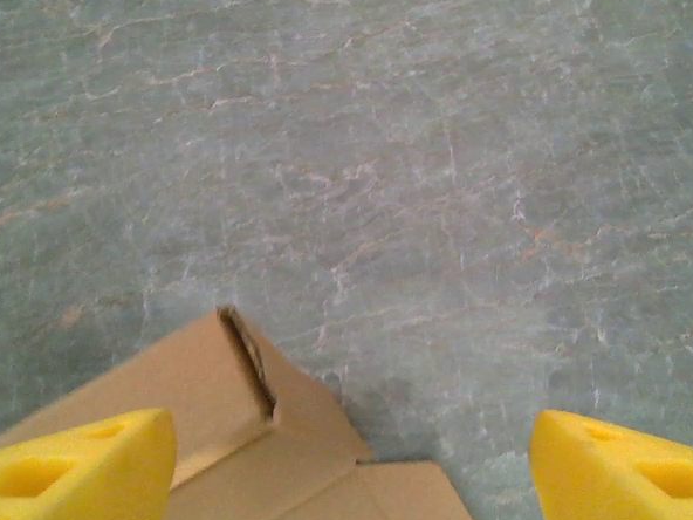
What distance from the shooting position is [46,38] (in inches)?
16.99

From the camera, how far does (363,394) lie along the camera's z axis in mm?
315

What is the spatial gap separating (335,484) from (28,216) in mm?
325

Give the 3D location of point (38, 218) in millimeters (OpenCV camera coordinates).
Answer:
(-254, -34, 377)

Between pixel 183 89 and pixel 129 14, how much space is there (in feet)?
0.354

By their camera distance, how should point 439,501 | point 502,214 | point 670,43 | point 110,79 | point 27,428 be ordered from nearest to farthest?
point 27,428
point 439,501
point 502,214
point 670,43
point 110,79

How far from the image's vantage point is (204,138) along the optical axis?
0.384m

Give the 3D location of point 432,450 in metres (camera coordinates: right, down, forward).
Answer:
(0.057, 0.126, 0.301)

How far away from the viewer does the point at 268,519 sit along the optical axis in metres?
0.296

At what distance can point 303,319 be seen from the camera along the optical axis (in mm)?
333

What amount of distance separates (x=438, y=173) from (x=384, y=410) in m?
0.181

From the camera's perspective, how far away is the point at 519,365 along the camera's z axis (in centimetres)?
31.0

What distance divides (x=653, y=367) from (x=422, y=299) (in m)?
0.160

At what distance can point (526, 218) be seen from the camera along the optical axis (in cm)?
33.9

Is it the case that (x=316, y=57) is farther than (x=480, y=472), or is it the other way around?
(x=316, y=57)

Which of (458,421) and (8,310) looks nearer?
(458,421)

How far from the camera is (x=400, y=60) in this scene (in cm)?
38.9

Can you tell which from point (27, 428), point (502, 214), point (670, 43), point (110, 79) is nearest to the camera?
point (27, 428)

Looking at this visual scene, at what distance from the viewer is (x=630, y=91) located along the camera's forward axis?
1.185ft

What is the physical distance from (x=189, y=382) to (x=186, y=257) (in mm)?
206

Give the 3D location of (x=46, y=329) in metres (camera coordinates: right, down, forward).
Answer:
(-0.229, 0.053, 0.349)

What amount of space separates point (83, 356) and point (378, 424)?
0.732ft

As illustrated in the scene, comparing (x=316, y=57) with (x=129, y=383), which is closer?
(x=129, y=383)
